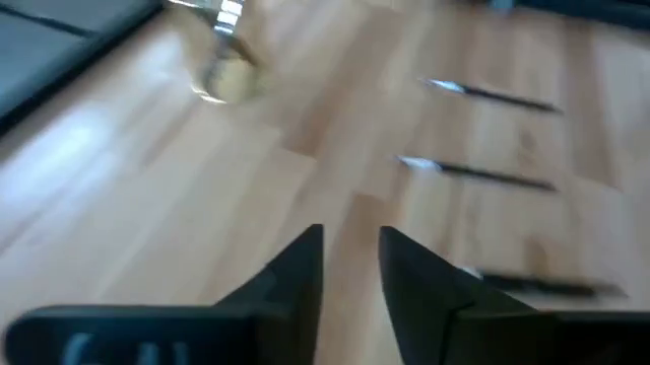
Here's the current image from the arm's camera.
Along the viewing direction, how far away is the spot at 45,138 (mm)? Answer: 305 millimetres.
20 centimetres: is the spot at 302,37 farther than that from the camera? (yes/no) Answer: Yes.
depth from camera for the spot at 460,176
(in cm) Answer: 29.7 centimetres.
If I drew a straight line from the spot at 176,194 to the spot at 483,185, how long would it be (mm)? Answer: 268 millimetres.
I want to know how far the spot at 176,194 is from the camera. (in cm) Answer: 27.6 centimetres.
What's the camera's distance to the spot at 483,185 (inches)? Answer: 11.5 inches.
